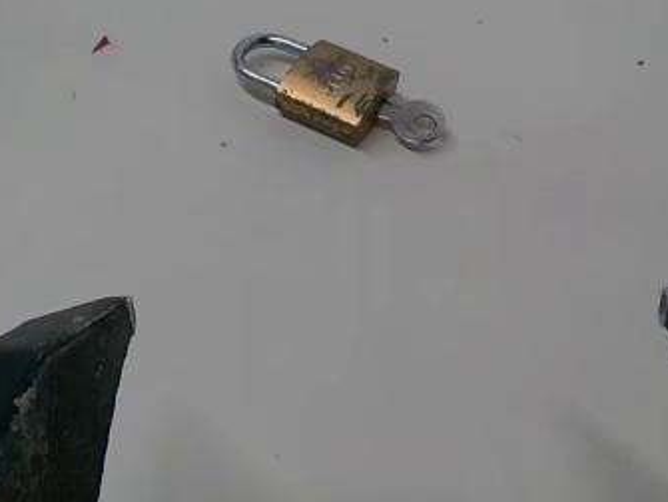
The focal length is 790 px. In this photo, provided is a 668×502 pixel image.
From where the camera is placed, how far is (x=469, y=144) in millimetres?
193

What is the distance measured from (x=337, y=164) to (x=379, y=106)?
0.020 meters

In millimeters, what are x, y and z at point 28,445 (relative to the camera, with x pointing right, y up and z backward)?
(-27, -17, -70)

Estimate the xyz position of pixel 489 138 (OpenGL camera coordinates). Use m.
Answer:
(0.038, 0.028, -0.195)

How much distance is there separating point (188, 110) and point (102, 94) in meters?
0.022

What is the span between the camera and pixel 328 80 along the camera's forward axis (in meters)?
0.193

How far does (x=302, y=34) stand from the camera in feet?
0.694

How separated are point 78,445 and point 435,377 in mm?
81

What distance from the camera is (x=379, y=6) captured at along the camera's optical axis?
0.220m

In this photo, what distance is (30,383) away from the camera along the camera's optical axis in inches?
2.80

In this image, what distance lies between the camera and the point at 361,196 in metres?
0.182

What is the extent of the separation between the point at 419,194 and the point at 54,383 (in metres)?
0.121

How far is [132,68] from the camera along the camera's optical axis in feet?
0.656

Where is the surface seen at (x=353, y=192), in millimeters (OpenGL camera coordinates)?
(5, 14, -183)

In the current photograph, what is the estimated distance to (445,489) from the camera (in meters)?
0.129

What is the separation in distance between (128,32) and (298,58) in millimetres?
46

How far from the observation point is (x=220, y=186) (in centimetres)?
18.2
